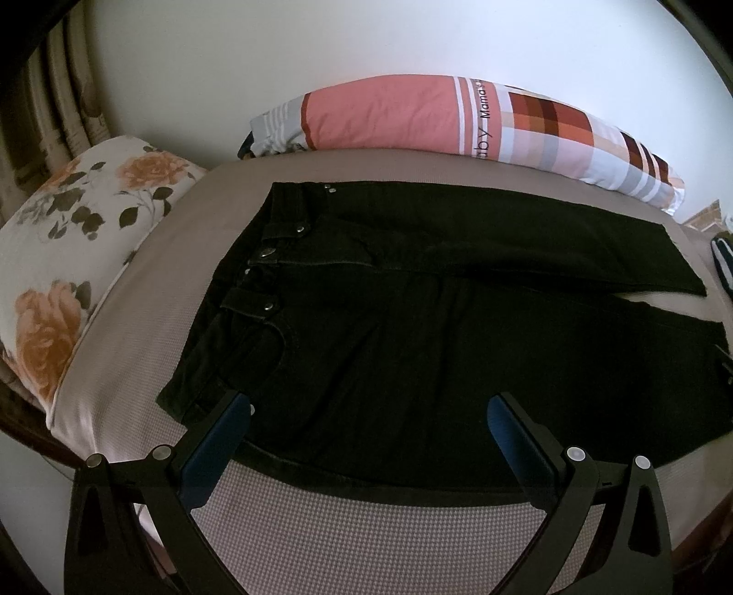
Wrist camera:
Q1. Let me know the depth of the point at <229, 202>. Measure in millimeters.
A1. 412 mm.

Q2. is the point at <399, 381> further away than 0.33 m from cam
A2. No.

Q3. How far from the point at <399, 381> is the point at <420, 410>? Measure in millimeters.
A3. 27 mm.

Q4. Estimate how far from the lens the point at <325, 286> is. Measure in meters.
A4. 0.259 m.

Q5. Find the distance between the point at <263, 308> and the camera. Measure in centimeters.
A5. 24.5 cm.

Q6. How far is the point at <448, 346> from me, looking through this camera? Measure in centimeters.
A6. 22.3 cm.

